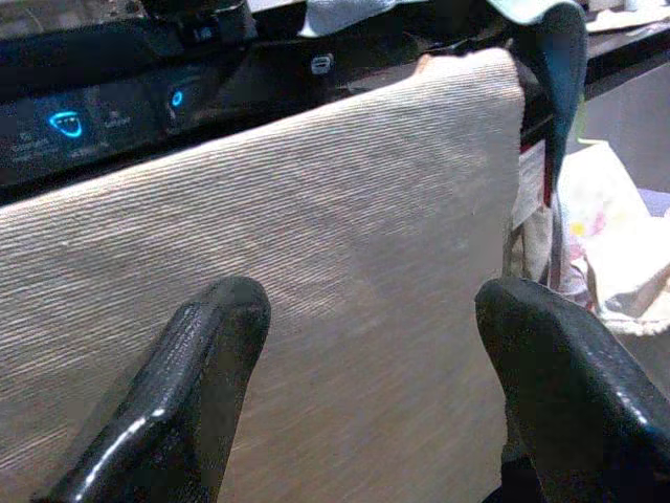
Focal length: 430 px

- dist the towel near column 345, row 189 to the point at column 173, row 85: 0.46 m
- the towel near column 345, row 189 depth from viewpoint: 0.18 m
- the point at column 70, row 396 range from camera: 0.14 m
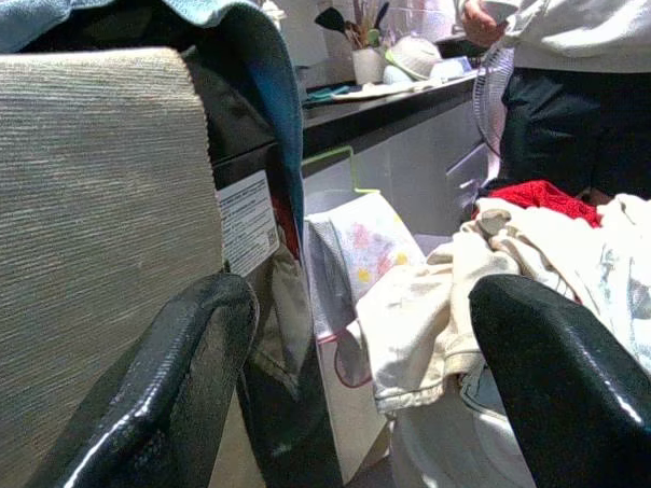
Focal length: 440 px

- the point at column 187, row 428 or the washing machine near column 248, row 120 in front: the point at column 187, row 428
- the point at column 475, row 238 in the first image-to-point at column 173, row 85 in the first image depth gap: 0.29 m
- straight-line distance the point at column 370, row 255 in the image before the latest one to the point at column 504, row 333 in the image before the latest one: 0.11 m
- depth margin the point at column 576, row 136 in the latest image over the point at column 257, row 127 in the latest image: 0.66 m
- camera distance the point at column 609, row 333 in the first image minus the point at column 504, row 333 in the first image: -0.02 m
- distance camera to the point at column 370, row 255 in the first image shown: 0.20 m
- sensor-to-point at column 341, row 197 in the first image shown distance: 0.18 m
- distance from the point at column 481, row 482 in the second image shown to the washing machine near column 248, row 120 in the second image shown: 0.32 m
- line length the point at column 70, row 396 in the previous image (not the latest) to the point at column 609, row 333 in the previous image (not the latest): 0.15 m
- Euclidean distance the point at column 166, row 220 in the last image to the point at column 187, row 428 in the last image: 0.13 m
